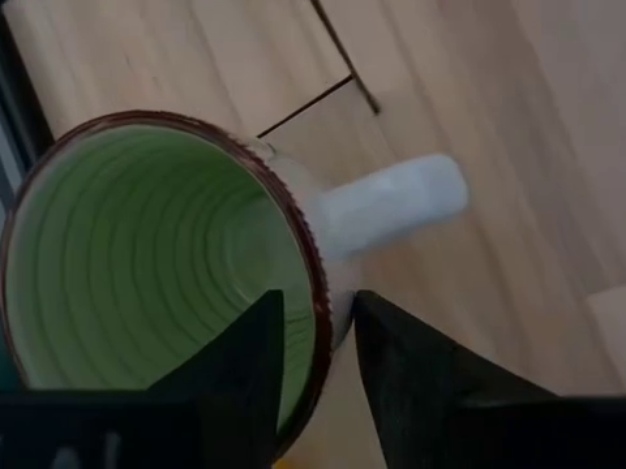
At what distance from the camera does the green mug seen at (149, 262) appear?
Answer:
13.2 centimetres.
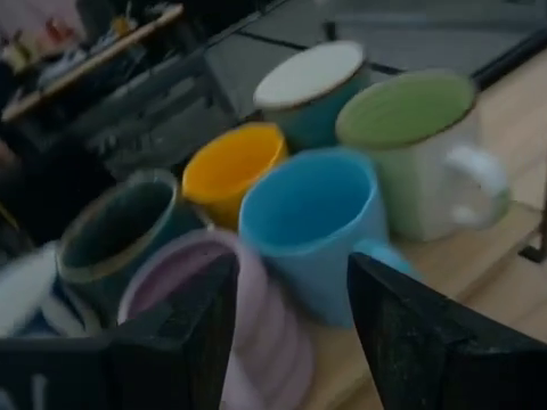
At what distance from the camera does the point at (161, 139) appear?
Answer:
245.8 centimetres.
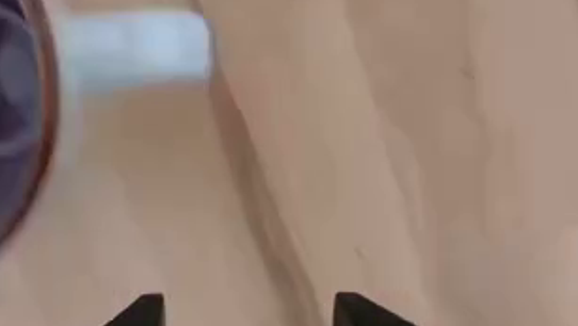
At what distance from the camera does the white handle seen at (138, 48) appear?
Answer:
20.5 centimetres.
